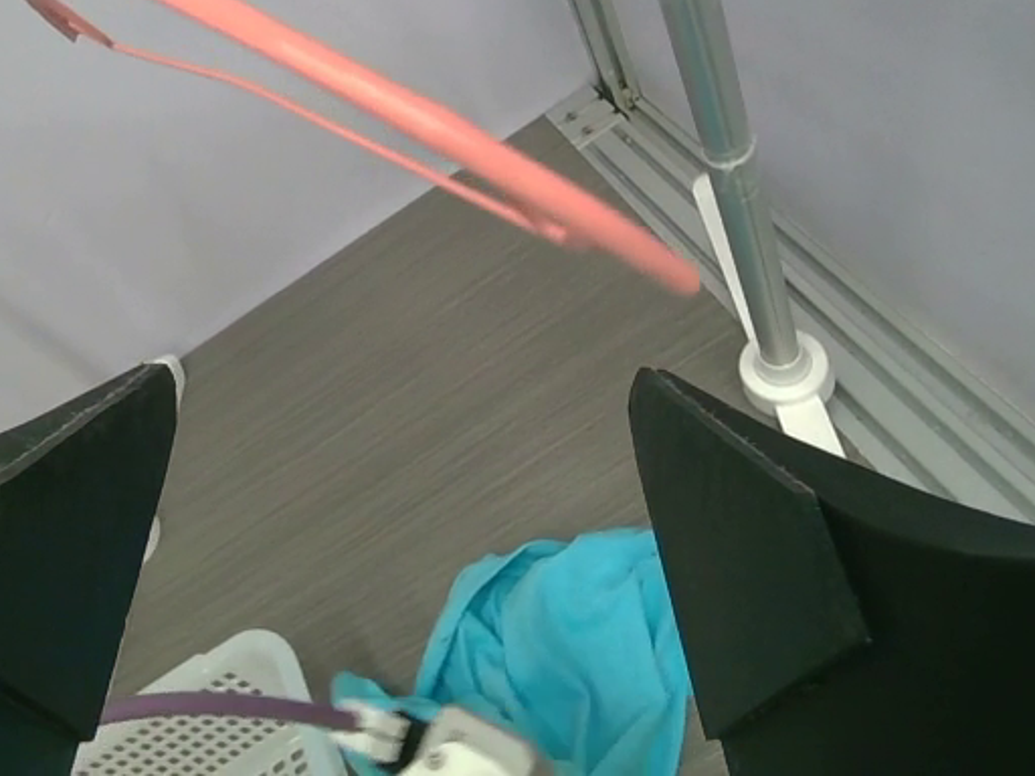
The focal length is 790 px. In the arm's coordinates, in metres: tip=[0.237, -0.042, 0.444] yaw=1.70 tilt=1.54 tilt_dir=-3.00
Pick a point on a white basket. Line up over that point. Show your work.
White basket: pixel (253, 663)
Spot straight below the gripper: (743, 732)
Gap right in the image ≈ -0.281 m
Gap up in the image ≈ 0.045 m
Image right, in the arm's axes = (cos(yaw), sin(yaw)) = (cos(1.70), sin(1.70)) = (-0.129, 0.992)
Image up, in the arm's axes = (-sin(yaw), cos(yaw)) = (-0.992, -0.129)
Move = gap right × image right + gap up × image up = -0.281 × (-0.129, 0.992) + 0.045 × (-0.992, -0.129) = (-0.008, -0.285) m
New position = tip + move = (0.237, -0.042) + (-0.008, -0.285) = (0.229, -0.327) m
Length of the move = √((-0.008)² + (-0.285)²) = 0.285 m
Lined up already (within 0.02 m)? 0.285 ≥ 0.02, so no
